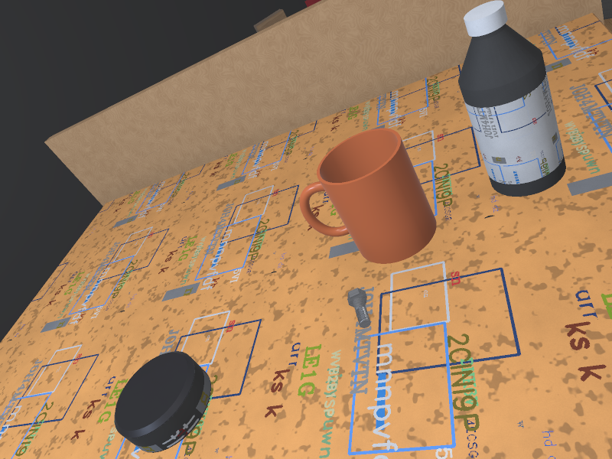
Distance of the can at (163,402) relative to the bottle at (510,105) in inches? Roughly is fine.
15 in.
What's the range from the camera to the bolt at (359,307) in inches? Roughly is fine.
16 in.
How long would a straight line from the mug at (374,199) to the bolt at (359,307) be in inches? Roughly is fine.
4 in.
I'd like the distance from the camera to the can at (163,402). Use inches. Roughly is fine.
16 in.
Is pixel (56,129) nearer the camera than pixel (512,89), or is it the reverse?
Pixel (512,89).
